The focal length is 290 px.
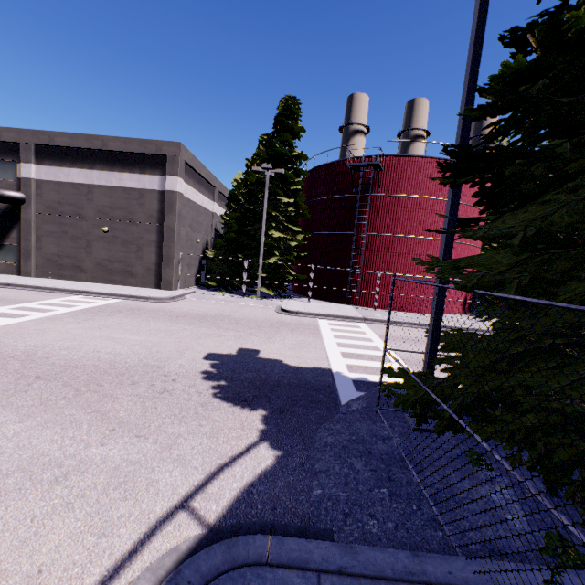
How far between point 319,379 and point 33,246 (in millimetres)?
25675

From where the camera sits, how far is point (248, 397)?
7078 millimetres

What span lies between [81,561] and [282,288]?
23.1 meters

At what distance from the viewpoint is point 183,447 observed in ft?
16.5

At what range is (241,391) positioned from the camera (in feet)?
24.1

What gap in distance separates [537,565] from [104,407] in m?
7.20

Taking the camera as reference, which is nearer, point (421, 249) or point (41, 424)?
point (41, 424)

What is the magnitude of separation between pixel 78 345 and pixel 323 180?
2286 cm

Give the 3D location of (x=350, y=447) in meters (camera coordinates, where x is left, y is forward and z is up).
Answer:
(-1.06, 5.33, -2.82)

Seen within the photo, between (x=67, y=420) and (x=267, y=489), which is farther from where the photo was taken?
(x=67, y=420)

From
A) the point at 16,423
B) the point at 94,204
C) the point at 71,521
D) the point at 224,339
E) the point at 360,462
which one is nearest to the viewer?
the point at 71,521

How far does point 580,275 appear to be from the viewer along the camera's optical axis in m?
3.56

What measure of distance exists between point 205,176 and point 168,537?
27.8 metres

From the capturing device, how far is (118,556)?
318 cm

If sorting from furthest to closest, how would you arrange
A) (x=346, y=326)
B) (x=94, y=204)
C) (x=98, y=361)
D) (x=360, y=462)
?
(x=94, y=204), (x=346, y=326), (x=98, y=361), (x=360, y=462)

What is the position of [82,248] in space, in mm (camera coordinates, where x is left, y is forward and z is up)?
(16182, 22562, 3420)

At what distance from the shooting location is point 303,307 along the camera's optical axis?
66.4 ft

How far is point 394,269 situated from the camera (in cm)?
2361

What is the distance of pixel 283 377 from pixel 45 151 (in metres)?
26.2

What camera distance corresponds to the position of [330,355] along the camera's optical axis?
1099 cm

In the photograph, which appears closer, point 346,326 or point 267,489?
point 267,489

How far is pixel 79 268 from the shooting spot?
2272 centimetres

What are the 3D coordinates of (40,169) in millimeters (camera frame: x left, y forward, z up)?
(18981, 22047, 9267)
